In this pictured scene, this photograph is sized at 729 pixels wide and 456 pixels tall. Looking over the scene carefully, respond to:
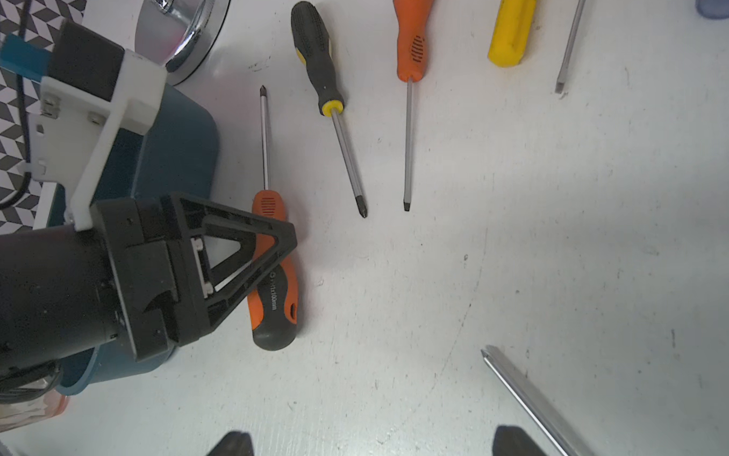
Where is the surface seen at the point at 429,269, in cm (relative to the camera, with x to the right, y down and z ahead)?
(3.4, 2.1, 19.2)

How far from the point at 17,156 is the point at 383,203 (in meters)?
0.643

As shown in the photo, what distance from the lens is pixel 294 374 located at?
0.223 meters

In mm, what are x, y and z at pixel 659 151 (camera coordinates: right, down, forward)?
(119, -29, 152)

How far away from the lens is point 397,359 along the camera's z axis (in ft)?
0.629

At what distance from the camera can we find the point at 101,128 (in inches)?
6.59

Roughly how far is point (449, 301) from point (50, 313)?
17.4 cm

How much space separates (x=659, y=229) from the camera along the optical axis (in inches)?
5.80

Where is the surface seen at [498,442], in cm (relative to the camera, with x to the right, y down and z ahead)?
(3.2, 4.9, 8.9)

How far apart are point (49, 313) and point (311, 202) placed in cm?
14.7

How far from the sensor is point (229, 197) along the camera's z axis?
0.948 ft

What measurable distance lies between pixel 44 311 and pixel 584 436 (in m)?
0.219

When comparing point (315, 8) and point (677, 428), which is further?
point (315, 8)

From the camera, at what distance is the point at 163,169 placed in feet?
0.852

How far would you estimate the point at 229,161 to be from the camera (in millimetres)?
298

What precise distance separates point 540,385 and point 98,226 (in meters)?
0.198

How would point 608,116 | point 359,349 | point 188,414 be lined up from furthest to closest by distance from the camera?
point 188,414 → point 359,349 → point 608,116

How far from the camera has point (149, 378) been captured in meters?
0.303

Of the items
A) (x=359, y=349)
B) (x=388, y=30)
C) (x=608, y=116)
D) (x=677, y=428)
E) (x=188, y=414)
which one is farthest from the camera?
(x=188, y=414)

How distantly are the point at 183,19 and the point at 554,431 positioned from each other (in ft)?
1.374

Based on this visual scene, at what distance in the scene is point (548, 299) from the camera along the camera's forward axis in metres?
0.162

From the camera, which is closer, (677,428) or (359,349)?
(677,428)

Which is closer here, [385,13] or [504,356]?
[504,356]
